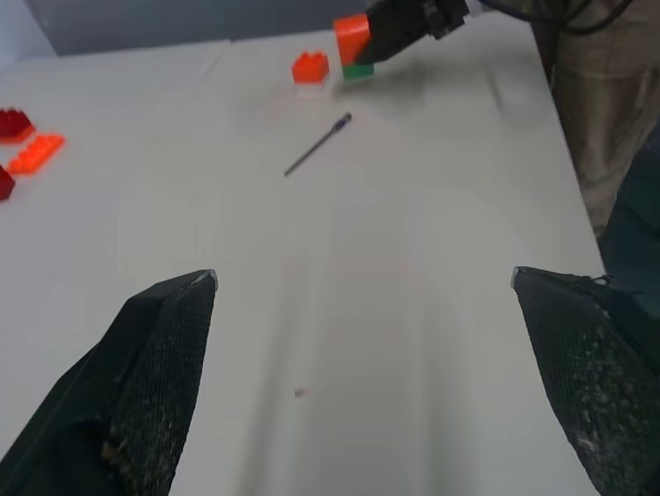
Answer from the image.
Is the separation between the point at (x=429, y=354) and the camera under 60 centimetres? yes
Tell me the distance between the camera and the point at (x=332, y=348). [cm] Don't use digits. twenty-six centimetres
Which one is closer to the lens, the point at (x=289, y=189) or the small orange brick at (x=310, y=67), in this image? the point at (x=289, y=189)
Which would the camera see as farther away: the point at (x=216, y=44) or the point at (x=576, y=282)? the point at (x=216, y=44)
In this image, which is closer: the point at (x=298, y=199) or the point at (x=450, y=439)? the point at (x=450, y=439)
